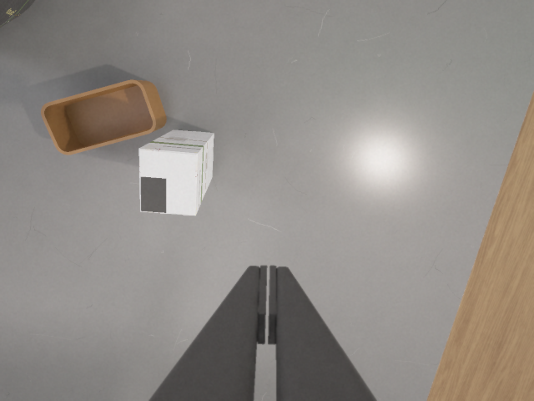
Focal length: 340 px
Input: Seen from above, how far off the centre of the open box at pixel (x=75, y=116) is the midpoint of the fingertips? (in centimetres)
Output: about 12.7 cm
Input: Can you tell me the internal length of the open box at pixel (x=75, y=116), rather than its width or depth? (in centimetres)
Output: about 7.5 cm
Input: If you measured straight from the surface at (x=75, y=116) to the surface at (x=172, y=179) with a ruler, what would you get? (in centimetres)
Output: about 14.1 cm
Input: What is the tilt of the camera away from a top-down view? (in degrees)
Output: about 18 deg
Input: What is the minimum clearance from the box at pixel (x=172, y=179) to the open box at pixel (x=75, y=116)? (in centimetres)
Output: about 0.8 cm
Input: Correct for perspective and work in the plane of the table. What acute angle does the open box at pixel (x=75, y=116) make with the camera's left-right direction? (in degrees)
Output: about 14 deg
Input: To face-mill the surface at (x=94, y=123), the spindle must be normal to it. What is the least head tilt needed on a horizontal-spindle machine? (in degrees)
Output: about 90 deg
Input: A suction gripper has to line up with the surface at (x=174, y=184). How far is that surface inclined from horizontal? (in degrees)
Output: about 0 deg
